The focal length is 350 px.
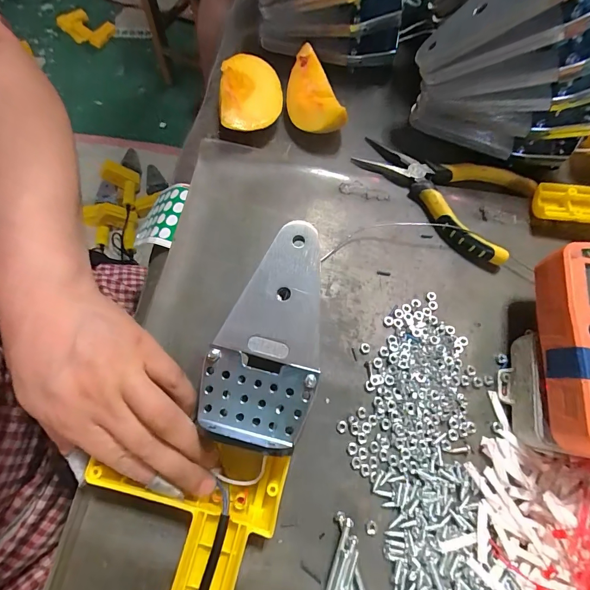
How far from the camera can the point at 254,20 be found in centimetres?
35.7

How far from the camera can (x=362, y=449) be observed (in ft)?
0.791

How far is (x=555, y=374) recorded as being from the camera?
0.717 ft

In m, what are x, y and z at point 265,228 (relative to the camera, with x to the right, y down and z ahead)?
(-0.025, -0.056, 0.292)

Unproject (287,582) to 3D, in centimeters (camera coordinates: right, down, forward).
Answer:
(-0.5, 17.3, 21.7)

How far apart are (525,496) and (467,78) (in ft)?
0.981

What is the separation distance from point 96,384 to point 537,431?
268 mm

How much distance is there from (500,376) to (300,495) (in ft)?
0.536

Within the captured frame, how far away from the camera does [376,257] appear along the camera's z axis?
0.291m

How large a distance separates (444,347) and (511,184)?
16.3 centimetres

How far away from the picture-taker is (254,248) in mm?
286

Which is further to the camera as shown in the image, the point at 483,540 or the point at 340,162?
the point at 340,162

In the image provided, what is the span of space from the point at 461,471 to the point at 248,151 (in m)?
0.295

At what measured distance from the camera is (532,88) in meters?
0.256

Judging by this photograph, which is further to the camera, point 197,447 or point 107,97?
point 107,97

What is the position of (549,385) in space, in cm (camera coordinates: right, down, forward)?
(15.8, 5.6, 22.3)

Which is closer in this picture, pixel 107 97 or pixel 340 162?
pixel 340 162

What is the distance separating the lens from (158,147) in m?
1.195

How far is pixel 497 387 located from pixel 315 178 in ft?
0.704

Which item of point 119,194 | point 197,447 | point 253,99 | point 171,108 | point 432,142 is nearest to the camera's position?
point 197,447

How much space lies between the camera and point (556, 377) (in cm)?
21.9

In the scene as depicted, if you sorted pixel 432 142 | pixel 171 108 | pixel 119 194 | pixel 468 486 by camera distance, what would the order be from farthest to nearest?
pixel 171 108 → pixel 119 194 → pixel 432 142 → pixel 468 486

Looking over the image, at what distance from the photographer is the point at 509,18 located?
0.752ft
